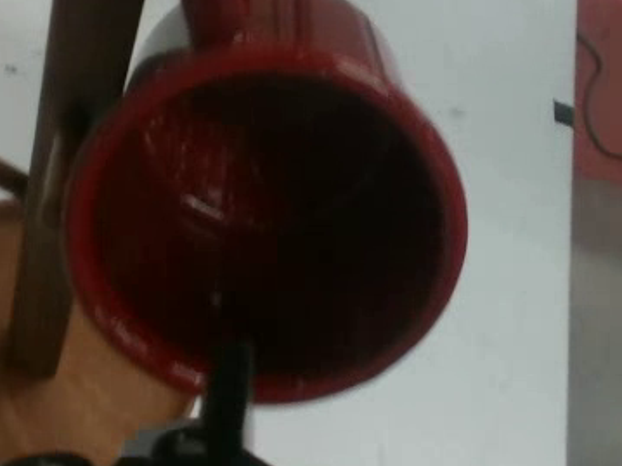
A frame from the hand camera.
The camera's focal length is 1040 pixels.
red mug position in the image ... column 272, row 222
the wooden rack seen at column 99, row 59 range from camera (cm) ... 28.5
